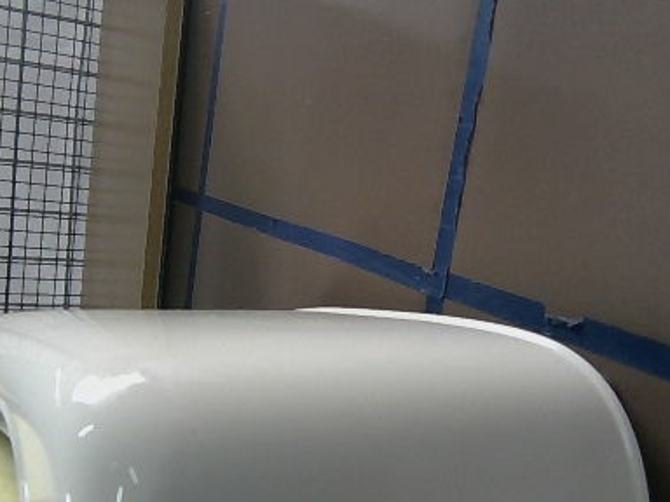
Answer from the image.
Prompt: Does point <262, 42> or point <559, 180> sit farther from the camera?
Response: Point <262, 42> is the farther one.

Prompt: Depth of point <295, 32> minus depth of point <571, 173>?
Response: 15.9 cm.

Prompt: Can you measure point <295, 32> to point <478, 14>?
Response: Around 14.2 cm.

Prompt: Which has more distance from the camera: point <478, 14> or point <114, 222>?
Response: Looks like point <114, 222>.

Prompt: what is distance between point <328, 7> and point <262, 42>
Response: Looks like 7.0 cm.

